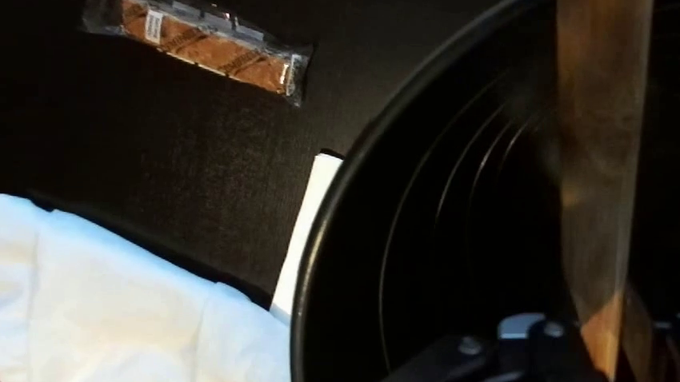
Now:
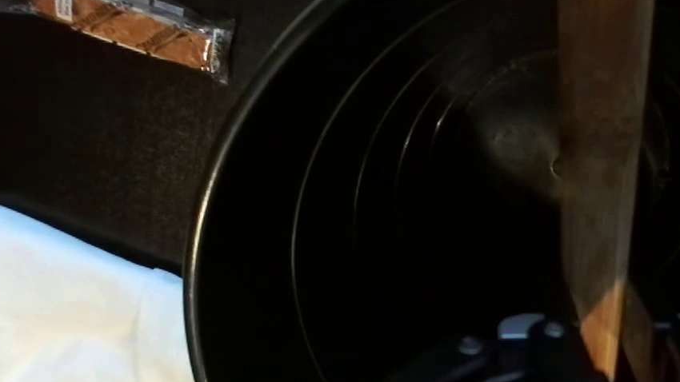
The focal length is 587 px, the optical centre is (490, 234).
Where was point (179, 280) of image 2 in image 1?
[240, 295]
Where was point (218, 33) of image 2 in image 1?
[296, 58]
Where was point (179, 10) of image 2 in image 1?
[259, 35]
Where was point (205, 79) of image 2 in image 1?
[279, 102]
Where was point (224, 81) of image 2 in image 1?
[297, 104]
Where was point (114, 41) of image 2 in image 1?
[196, 63]
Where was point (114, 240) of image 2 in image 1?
[180, 252]
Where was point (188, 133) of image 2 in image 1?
[258, 152]
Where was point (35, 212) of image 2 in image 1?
[108, 224]
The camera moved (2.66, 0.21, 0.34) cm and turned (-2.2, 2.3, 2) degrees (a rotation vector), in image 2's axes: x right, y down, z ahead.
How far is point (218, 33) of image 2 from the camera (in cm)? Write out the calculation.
Same point in image 1: (296, 58)
Lens distortion: small
Without the rotation = (296, 58) rotated by (2.2, -2.3, -2) degrees = (260, 38)
Disparity in x = 260 - 218 = 42 px
Pixels from centre = 260 - 490 = -230 px
Depth = (focal length * move right - pixels from centre * move ahead) / disparity = (587 * 2.66 - (-230) * 0.34) / 42 = (1561.42 - (-78.2)) / 42 = 1639.62 / 42 = 39.0 cm
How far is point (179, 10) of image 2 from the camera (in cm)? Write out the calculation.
Same point in image 1: (259, 35)
Lens distortion: small
Without the rotation = (259, 35) rotated by (2.2, -2.3, -2) degrees = (220, 15)
Disparity in x = 220 - 179 = 41 px
Pixels from centre = 220 - 490 = -270 px
Depth = (focal length * move right - pixels from centre * move ahead) / disparity = (587 * 2.66 - (-270) * 0.34) / 41 = (1561.42 - (-91.8)) / 41 = 1653.22 / 41 = 40.3 cm
